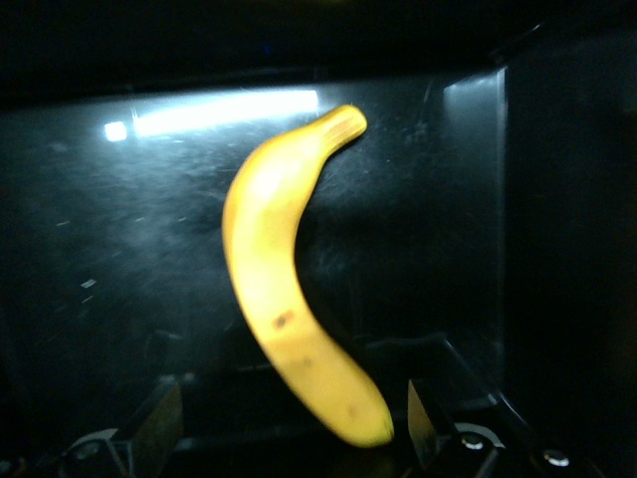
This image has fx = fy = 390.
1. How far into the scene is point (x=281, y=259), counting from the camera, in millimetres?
About 193 millimetres.
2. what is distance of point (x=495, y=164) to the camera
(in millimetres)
About 224 millimetres.
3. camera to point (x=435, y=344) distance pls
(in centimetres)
About 24.5 centimetres.
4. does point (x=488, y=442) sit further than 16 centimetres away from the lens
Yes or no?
No.
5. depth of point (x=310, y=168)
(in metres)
About 0.191 metres.
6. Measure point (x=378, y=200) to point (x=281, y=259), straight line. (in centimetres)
About 6.9 centimetres.
